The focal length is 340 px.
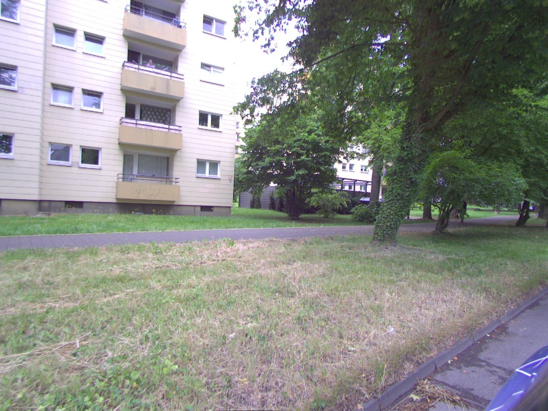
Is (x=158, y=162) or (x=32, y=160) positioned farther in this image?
(x=158, y=162)

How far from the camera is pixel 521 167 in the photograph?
11.7 metres

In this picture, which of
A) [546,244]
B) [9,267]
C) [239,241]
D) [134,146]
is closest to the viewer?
[9,267]

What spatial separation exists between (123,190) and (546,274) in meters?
15.6

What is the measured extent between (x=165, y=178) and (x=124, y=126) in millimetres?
3660

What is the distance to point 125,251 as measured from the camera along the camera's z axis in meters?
6.69

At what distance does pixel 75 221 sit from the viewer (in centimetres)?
1187

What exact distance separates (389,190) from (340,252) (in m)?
2.21

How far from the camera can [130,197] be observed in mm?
16206

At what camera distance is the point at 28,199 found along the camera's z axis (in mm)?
13414

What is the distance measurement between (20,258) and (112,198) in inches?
460

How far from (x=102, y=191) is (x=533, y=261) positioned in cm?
1650

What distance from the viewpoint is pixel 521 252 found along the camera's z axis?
925cm

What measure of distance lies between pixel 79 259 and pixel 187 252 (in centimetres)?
195

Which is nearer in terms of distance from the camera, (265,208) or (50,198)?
(50,198)

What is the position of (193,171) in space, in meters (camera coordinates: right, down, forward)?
(-4.48, -1.80, 18.65)

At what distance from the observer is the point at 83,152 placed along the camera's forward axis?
1802 cm

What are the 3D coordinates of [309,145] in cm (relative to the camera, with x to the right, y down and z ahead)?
(171, -279, 1653)

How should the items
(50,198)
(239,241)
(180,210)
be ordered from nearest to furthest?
(239,241) → (50,198) → (180,210)

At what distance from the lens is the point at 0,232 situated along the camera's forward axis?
835 centimetres

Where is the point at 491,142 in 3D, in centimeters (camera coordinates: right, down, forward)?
(846, -235, 1379)

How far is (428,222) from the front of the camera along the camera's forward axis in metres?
20.3

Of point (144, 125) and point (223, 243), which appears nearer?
point (223, 243)
